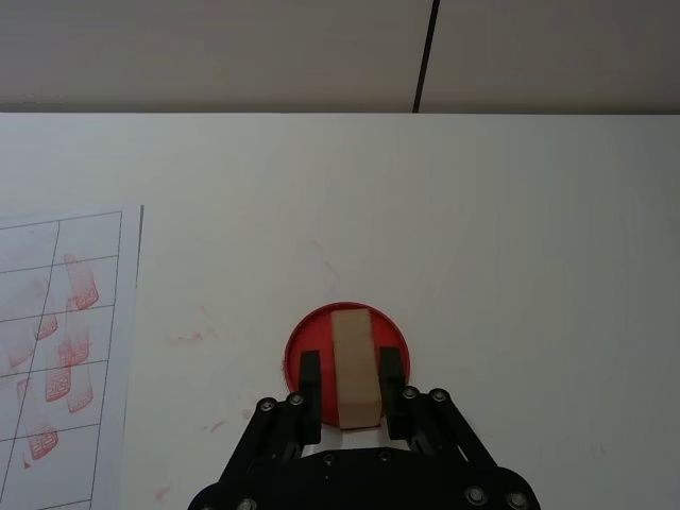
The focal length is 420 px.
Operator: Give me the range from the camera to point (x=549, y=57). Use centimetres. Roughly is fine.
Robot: 31 cm
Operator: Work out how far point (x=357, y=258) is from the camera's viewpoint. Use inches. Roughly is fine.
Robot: 11 in
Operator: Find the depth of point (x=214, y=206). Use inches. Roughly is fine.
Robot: 11 in
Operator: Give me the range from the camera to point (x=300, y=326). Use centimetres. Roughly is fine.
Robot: 23 cm
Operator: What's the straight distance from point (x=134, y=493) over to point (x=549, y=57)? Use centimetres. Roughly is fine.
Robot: 38 cm
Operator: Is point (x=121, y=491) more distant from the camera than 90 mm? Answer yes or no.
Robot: yes
